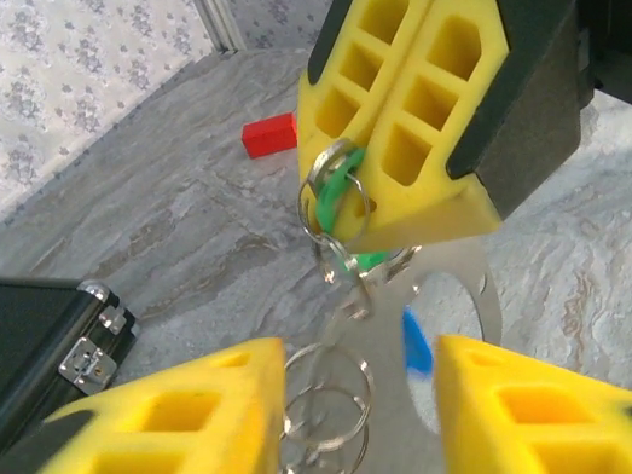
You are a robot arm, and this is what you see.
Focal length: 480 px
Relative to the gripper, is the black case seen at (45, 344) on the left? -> Yes
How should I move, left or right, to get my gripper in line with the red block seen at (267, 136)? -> left
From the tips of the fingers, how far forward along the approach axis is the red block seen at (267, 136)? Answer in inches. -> 16.8
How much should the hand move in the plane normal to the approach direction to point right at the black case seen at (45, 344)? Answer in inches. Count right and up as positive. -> (-8.0, -6.1)
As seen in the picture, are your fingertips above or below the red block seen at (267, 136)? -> Below
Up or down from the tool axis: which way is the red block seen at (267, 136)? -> down
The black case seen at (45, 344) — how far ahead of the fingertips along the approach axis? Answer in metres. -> 0.160
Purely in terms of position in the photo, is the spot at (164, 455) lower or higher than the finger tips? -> Lower
